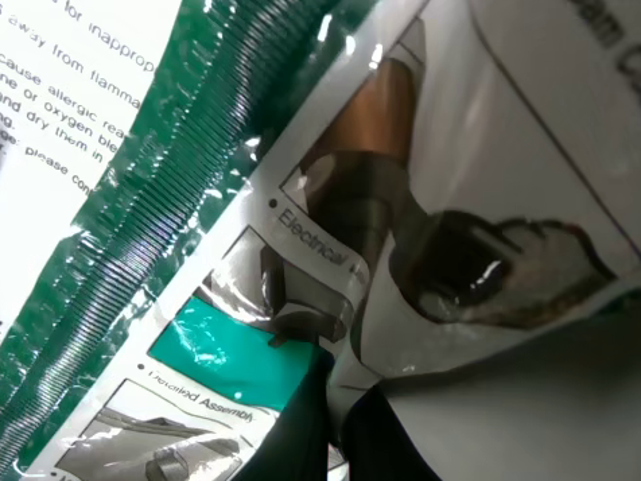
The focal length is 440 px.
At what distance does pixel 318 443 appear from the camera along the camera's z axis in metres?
0.068

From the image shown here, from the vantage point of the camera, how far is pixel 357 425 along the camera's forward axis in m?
0.070

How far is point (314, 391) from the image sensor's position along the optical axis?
3.23 inches

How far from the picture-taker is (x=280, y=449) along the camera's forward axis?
0.062m
